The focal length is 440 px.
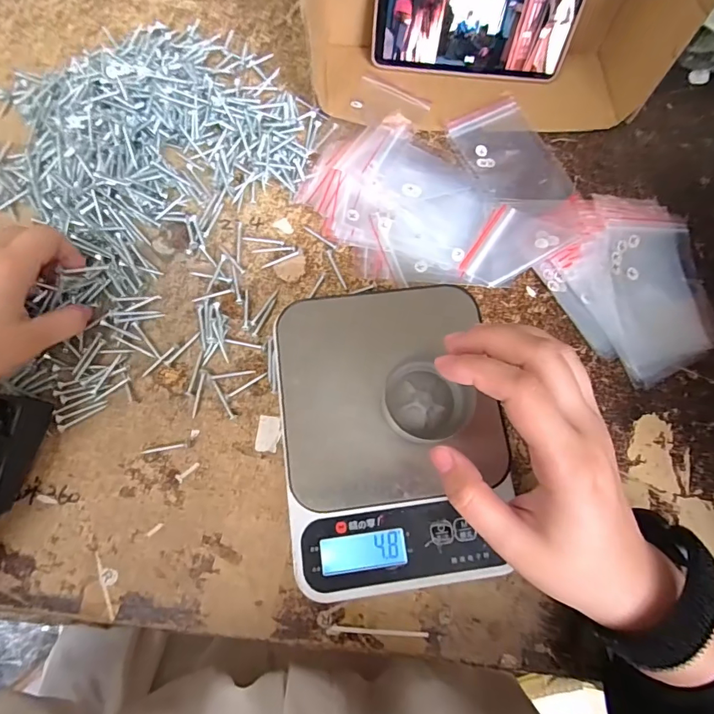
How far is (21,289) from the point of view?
268 millimetres

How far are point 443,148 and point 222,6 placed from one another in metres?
0.253

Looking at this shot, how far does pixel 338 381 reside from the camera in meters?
0.286

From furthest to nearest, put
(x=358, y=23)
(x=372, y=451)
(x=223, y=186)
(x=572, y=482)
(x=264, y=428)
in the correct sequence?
(x=358, y=23) > (x=223, y=186) > (x=264, y=428) > (x=372, y=451) > (x=572, y=482)

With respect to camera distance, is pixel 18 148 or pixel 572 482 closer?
pixel 572 482

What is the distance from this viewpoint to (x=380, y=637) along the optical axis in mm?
279

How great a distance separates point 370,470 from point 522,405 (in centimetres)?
11.9

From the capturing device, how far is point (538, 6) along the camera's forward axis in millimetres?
356

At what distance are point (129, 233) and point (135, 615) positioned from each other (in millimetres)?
267

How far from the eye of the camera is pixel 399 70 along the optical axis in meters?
0.396

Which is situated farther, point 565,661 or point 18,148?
point 18,148

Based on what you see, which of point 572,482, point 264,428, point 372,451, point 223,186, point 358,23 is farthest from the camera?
point 358,23

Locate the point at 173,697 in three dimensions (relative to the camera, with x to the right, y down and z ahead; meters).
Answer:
(-0.124, 0.230, 0.299)

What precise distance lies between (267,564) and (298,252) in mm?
226

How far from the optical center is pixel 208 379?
313mm

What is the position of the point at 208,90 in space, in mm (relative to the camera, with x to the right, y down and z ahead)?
(-121, -217, 360)

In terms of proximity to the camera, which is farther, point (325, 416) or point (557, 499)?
point (325, 416)

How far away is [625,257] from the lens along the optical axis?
13.67 inches

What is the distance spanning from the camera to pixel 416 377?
0.938ft

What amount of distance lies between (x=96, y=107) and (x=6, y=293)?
167mm

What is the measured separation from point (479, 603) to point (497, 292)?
0.222m

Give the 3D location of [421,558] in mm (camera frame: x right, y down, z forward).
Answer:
(40, 126, 275)

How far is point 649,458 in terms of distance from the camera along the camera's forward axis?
31.8 centimetres
